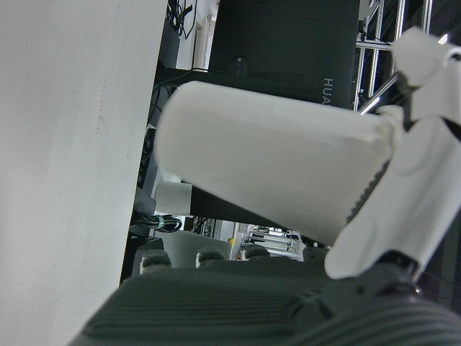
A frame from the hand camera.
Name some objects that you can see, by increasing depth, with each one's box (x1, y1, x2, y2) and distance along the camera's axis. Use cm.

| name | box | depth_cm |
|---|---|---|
| black cable | [133, 214, 182, 233] | 64.8 |
| black monitor | [209, 0, 359, 108] | 70.2 |
| black cable | [177, 0, 187, 37] | 79.1 |

